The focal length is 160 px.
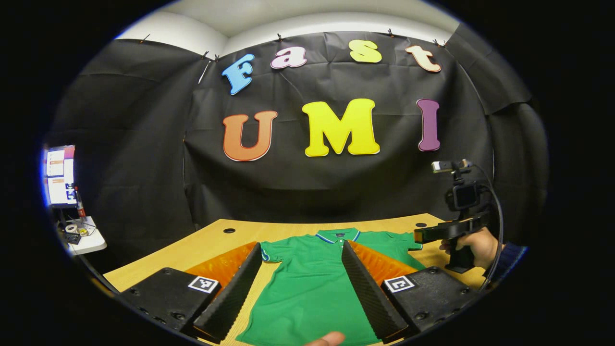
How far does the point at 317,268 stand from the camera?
318 millimetres

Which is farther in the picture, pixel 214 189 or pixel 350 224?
pixel 214 189

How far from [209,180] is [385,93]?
1039 mm

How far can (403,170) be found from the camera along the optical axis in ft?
1.992

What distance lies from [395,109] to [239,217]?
98.8 cm

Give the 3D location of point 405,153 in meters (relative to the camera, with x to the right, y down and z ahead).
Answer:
(0.446, -0.113, 0.587)

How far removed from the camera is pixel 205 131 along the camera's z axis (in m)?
0.706

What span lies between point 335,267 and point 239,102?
93.2 cm

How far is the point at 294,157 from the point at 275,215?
1.083 ft

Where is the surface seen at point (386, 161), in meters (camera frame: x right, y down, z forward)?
(0.349, -0.070, 0.611)

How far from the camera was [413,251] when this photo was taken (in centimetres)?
31.2

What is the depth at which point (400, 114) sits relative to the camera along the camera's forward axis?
1.842ft

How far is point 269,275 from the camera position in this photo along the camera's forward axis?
29.5 cm

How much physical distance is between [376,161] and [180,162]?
104.9 cm

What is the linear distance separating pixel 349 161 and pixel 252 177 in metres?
0.455

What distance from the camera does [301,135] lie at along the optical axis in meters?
0.678

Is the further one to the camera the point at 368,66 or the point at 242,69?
the point at 242,69

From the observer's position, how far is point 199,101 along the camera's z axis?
695 mm

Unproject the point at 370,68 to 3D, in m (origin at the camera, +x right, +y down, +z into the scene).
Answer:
(0.329, -0.625, 0.564)

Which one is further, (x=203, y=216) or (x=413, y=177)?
(x=203, y=216)

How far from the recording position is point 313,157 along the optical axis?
0.675 metres
